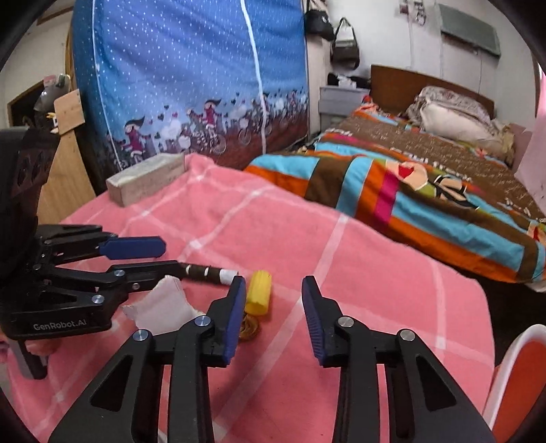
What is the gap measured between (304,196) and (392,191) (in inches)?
7.69

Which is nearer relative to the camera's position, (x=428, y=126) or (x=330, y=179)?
(x=330, y=179)

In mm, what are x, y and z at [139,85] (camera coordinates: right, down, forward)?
(-457, -495, 498)

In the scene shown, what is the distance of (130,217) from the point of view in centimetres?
22.1

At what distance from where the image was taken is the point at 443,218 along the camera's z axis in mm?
331

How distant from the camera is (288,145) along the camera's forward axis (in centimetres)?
139.3

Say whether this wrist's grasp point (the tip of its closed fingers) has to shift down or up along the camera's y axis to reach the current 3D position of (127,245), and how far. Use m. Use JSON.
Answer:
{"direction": "up", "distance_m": 0.022}

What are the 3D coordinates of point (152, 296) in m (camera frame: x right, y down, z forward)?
(-0.064, 0.037, 0.097)

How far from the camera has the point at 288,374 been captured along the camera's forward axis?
0.302 feet

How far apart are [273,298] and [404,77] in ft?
7.66

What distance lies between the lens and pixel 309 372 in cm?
9.2

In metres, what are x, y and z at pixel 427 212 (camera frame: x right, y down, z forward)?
(0.329, -0.032, 0.350)

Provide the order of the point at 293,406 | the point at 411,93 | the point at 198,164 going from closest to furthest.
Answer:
the point at 293,406 < the point at 198,164 < the point at 411,93

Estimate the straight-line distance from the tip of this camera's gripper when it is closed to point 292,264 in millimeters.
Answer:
35

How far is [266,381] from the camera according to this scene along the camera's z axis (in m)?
0.09

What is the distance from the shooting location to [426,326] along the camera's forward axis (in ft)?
0.34

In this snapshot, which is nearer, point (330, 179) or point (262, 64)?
point (330, 179)

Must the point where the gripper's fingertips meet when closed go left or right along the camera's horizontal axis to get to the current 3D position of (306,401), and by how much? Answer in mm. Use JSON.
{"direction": "right", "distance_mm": 17}

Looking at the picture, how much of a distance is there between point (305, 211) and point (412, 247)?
0.983 ft

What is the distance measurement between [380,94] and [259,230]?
2215 mm

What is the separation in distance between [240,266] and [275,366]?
0.08 m

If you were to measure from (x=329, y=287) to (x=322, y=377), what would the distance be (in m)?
0.07

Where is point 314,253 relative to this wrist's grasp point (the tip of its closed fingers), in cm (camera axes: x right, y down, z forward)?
(3.5, -1.6, 3.7)

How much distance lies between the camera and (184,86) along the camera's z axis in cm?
62.9

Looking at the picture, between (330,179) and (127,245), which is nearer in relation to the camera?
(127,245)

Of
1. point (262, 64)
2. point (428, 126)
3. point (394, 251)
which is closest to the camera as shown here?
point (394, 251)

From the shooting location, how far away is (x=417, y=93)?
1.33 meters
